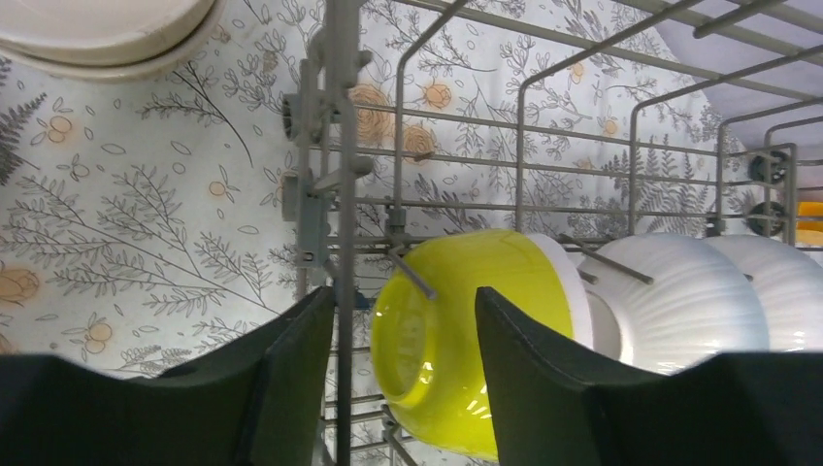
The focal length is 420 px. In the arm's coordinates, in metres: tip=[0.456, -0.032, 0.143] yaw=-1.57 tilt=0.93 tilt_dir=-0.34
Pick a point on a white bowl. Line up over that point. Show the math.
White bowl: at (687, 317)
Where the gripper would land: (327, 263)
Offset right in the picture ≈ 0.146 m
Offset up in the picture ≈ -0.020 m
Picture right, in the arm's axes = (cos(yaw), sin(yaw)) = (cos(-1.57), sin(-1.57)) = (0.001, -1.000)
Picture up, in the arm's axes = (-sin(yaw), cos(yaw)) = (1.000, 0.001)
Move = offset right × picture right + offset up × picture up = 0.146 × (0.001, -1.000) + (-0.020) × (1.000, 0.001) = (-0.020, -0.146) m
New position = tip + move = (0.456, -0.032) + (-0.020, -0.146) = (0.436, -0.178) m
Distance to move = √((-0.020)² + (-0.146)²) = 0.147 m
Lined up before the move (within 0.02 m)? 0.147 ≥ 0.02, so no
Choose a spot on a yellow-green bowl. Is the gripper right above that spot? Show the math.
Yellow-green bowl: at (427, 361)
Where the gripper would land: (327, 263)
Offset right in the picture ≈ 0.013 m
Offset up in the picture ≈ -0.030 m
Picture right, in the arm's axes = (cos(yaw), sin(yaw)) = (cos(-1.57), sin(-1.57)) = (0.001, -1.000)
Picture up, in the arm's axes = (-sin(yaw), cos(yaw)) = (1.000, 0.001)
Move = offset right × picture right + offset up × picture up = 0.013 × (0.001, -1.000) + (-0.030) × (1.000, 0.001) = (-0.030, -0.013) m
New position = tip + move = (0.456, -0.032) + (-0.030, -0.013) = (0.426, -0.045) m
Distance to move = √((-0.030)² + (-0.013)²) = 0.033 m
Lined up (within 0.02 m)? 0.033 ≥ 0.02, so no
